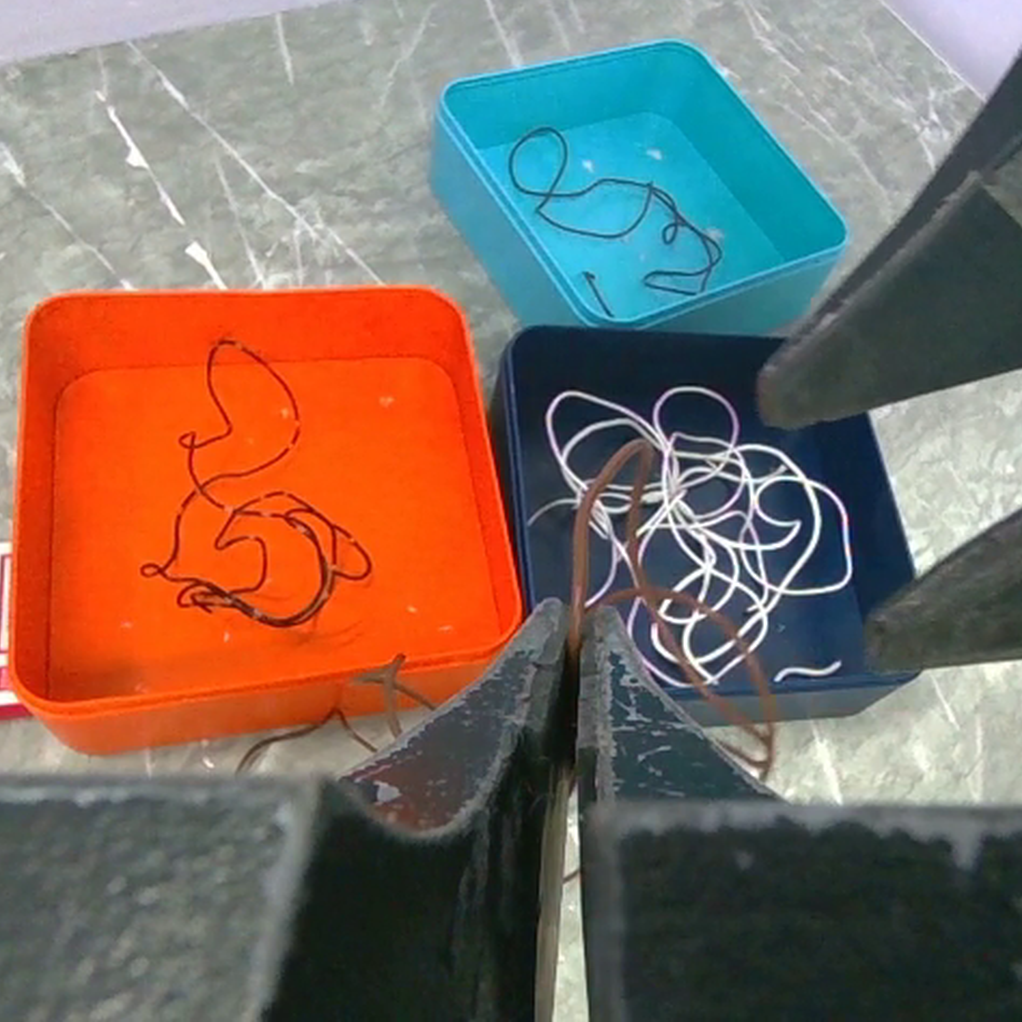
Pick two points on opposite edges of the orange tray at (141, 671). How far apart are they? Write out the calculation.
Real size ≈ 19.2 cm
Edges: (256, 294), (267, 727)
Apparent size = √((267 − 256)² + (727 − 294)²) = 433 px
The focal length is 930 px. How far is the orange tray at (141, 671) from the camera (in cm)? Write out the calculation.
Distance from the camera = focal length × real size ÷ apparent size = 930 × 19.2 ÷ 433 = 41.2 cm
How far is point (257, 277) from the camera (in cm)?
48.6
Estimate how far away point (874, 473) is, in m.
0.457
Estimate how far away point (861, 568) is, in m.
0.469
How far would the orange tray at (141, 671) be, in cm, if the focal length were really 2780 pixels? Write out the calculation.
Distance from the camera = focal length × real size ÷ apparent size = 2780 × 19.2 ÷ 433 = 123.3 cm
